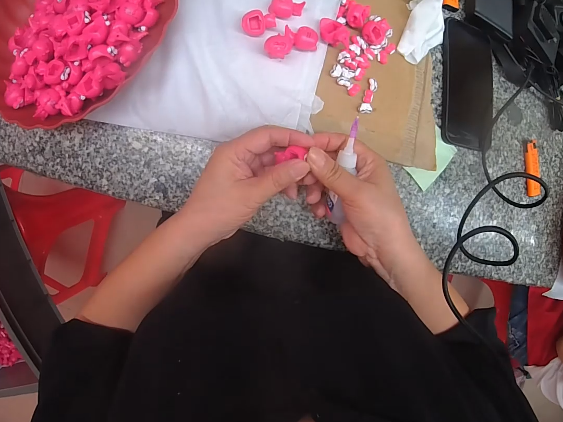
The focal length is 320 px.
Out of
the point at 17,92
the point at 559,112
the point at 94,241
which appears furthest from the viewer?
the point at 94,241

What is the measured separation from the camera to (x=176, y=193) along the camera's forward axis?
30.9 centimetres

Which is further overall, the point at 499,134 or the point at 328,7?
the point at 499,134

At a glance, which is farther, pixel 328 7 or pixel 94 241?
pixel 94 241

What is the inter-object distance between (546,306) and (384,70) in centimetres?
73.2

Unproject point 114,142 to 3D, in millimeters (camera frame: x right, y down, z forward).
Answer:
(-172, -69, 292)

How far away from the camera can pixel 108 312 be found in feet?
0.886

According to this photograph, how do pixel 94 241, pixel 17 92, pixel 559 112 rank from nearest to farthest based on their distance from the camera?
pixel 17 92 → pixel 559 112 → pixel 94 241

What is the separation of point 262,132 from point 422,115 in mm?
191

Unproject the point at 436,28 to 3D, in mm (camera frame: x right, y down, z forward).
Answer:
(177, -207, 290)

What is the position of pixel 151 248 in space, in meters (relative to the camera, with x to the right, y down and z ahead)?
(-0.115, 0.033, 0.267)

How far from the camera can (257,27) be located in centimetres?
26.7

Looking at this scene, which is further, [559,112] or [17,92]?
[559,112]

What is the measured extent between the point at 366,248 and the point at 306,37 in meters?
0.201

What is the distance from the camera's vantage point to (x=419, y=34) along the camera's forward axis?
289 mm

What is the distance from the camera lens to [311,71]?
290mm

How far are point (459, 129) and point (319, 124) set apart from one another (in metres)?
0.174

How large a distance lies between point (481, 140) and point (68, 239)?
112.8 cm

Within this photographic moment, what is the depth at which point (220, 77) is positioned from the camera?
280 millimetres

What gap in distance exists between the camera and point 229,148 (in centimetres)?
25.2

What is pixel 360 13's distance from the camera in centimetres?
27.1

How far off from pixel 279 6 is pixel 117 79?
6.62 inches

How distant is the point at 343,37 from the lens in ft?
0.865
